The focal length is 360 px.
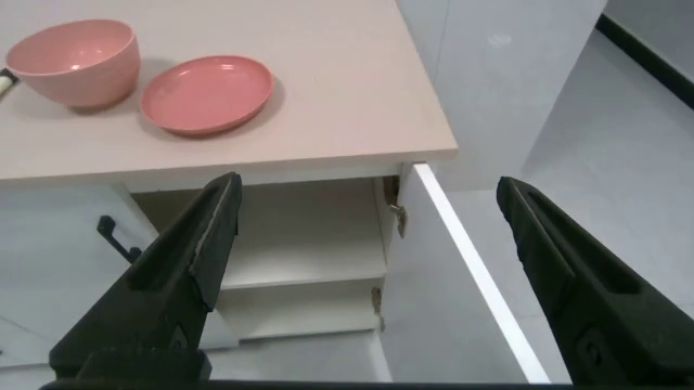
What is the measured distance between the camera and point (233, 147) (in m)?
0.43

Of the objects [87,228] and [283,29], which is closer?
[87,228]

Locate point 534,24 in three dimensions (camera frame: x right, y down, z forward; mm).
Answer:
(507, -458, 940)

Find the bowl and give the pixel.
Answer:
[74,63]

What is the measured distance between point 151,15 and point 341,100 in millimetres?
475

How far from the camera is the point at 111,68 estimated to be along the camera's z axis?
1.406 feet

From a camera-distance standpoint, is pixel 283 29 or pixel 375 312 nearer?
pixel 283 29

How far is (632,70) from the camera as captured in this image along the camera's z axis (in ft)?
6.20

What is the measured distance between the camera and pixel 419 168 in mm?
444

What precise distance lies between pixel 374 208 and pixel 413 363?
0.34 m

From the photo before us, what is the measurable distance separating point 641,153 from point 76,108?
6.508 feet

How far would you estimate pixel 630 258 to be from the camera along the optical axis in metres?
1.24

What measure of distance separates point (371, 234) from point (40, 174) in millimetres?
573

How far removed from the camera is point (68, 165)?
40.6 cm

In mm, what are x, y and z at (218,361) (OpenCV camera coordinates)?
(-360, 475, 1001)

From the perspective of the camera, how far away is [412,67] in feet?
1.83

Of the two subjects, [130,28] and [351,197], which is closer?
[130,28]

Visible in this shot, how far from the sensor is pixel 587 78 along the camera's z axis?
1.86 meters
